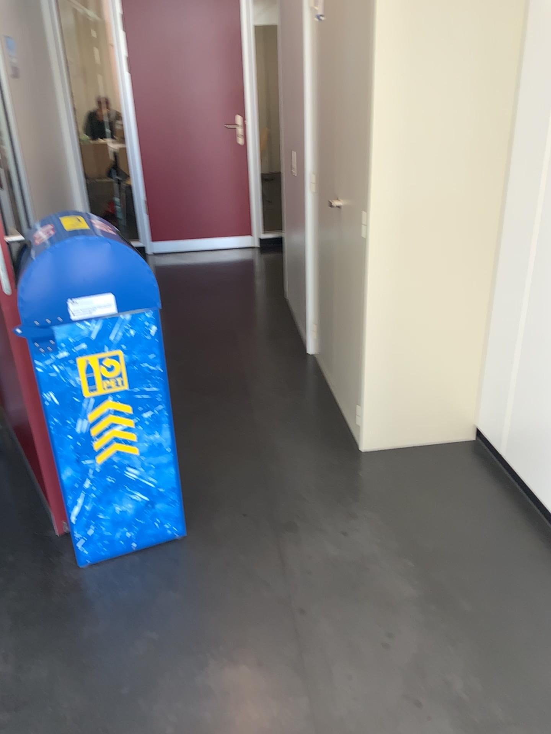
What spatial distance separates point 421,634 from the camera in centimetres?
175

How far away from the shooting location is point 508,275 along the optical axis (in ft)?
7.23

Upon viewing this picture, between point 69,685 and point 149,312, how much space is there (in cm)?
104

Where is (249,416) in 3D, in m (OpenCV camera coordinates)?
(-0.13, 0.24, 2.88)

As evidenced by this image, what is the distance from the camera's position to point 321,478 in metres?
2.44

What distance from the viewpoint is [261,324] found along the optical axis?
392cm

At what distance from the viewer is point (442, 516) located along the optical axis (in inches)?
86.6

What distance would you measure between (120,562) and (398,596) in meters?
0.92

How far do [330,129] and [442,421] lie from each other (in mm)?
1336

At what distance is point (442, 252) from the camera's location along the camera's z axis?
89.0 inches

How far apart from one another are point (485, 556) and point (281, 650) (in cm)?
76

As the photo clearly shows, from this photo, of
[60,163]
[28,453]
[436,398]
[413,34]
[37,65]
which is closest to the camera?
[413,34]

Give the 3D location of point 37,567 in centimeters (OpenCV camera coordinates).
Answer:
(-80, 68, 203)

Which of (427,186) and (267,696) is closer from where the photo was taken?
(267,696)

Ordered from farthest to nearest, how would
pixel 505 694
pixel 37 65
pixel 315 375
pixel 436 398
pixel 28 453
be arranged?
pixel 37 65 > pixel 315 375 > pixel 436 398 > pixel 28 453 > pixel 505 694

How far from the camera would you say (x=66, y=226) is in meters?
1.73

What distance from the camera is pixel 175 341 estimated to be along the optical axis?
12.2 ft

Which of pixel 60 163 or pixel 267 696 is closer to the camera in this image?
pixel 267 696

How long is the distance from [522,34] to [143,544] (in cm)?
210

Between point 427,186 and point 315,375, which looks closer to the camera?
point 427,186

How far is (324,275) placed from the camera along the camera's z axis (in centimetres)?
300

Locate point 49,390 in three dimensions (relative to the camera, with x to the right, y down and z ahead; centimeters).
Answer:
(-66, 7, 176)

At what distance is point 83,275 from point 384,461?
145cm
